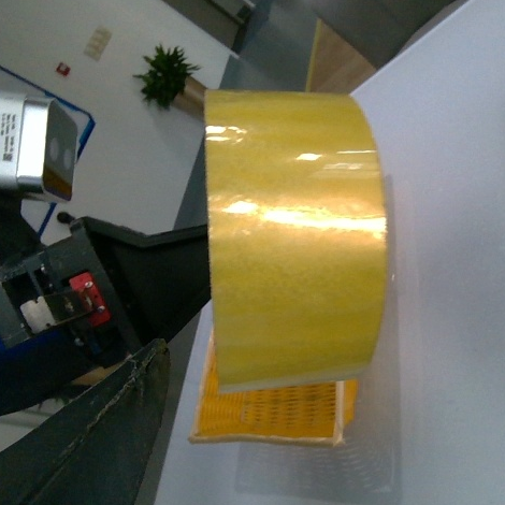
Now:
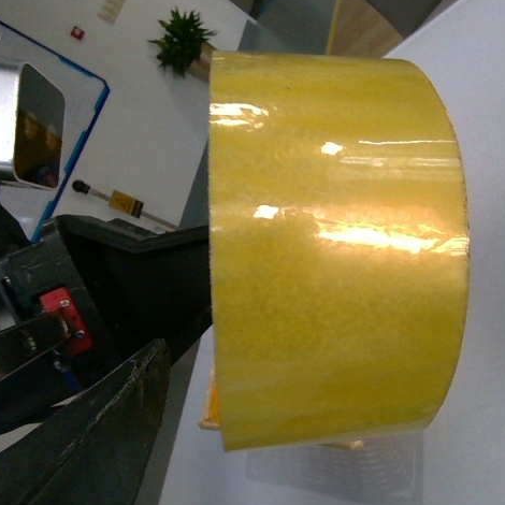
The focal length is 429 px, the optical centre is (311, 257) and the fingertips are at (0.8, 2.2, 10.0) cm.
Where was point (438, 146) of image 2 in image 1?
[366, 155]
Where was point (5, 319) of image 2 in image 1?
[39, 300]
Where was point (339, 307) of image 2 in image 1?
[303, 270]
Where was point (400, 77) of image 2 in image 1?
[340, 108]
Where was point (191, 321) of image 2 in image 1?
[189, 302]
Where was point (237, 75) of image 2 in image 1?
[224, 106]
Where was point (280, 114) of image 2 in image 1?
[255, 132]
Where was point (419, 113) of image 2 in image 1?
[352, 132]
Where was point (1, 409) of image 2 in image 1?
[31, 379]
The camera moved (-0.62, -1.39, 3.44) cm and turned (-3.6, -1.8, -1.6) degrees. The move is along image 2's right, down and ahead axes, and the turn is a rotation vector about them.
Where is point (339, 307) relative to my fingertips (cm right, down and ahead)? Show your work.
Same point in image 1: (303, 270)
Lens distortion: small
Corrected for the turn = (303, 270) rotated by (3.6, 1.8, 1.6) degrees = (316, 243)
Parallax in y = 243 - 307 = -64 px
Pixels from centre = 243 - 257 = -14 px
Depth = (focal length * move down - pixels from centre * move ahead) / parallax = (429 * (-1.39) - (-14) * 3.44) / (-64) = (-596.31 - (-48.16)) / (-64) = -548.15 / (-64) = 8.6 cm
Right of the camera = (x - centre x) * depth / focal length = (339 - 311) * 8.6 / 429 = 0.6 cm
Down from the camera = (y - centre y) * depth / focal length = (307 - 257) * 8.6 / 429 = 1.0 cm
Offset = (right, down, depth) - fingertips = (0.6, 1.0, 8.6) - (0.8, 2.2, 10.0) = (-0.2, -1.2, -1.4) cm
If I closed now, would that point be between the fingertips? no
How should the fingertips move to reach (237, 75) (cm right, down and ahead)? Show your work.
Same point in image 1: (224, 106)
Lens distortion: small
Corrected for the turn = (224, 106) rotated by (3.6, 1.8, 1.6) degrees = (241, 74)
Parallax in x = 241 - 237 = 4 px, too small to triangulate
Depth ~ 8.8 cm
Right of the camera = (x - centre x) * depth / focal length = (237 - 311) * 8.8 / 429 = -1.5 cm
Down from the camera = (y - centre y) * depth / focal length = (75 - 257) * 8.8 / 429 = -3.7 cm
Offset = (right, down, depth) - fingertips = (-1.5, -3.7, 8.8) - (0.8, 2.2, 10.0) = (-2.3, -5.9, -1.2) cm
If I closed now, would that point be between the fingertips? no
